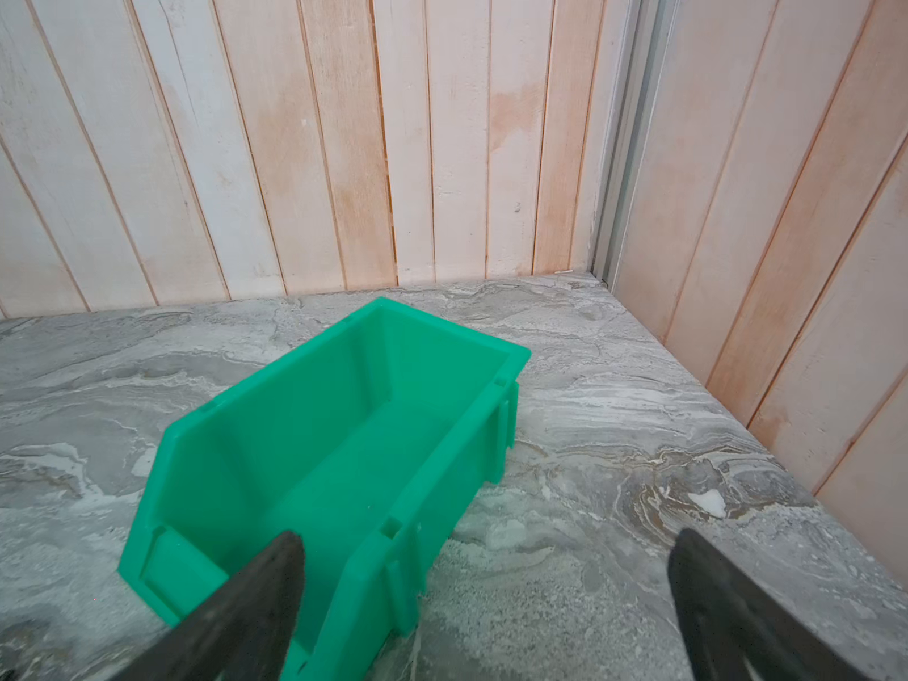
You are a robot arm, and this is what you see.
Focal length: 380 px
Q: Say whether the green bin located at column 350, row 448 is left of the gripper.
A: Yes
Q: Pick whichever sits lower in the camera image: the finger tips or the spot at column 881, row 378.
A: In the camera image, the finger tips appear lower than the spot at column 881, row 378.
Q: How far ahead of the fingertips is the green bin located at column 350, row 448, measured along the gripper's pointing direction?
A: 14.5 centimeters in the pointing direction.
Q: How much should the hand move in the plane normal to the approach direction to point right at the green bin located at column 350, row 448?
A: Move 9.2 centimeters to the left and 10.0 centimeters down.
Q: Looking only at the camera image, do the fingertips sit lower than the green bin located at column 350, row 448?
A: Yes.
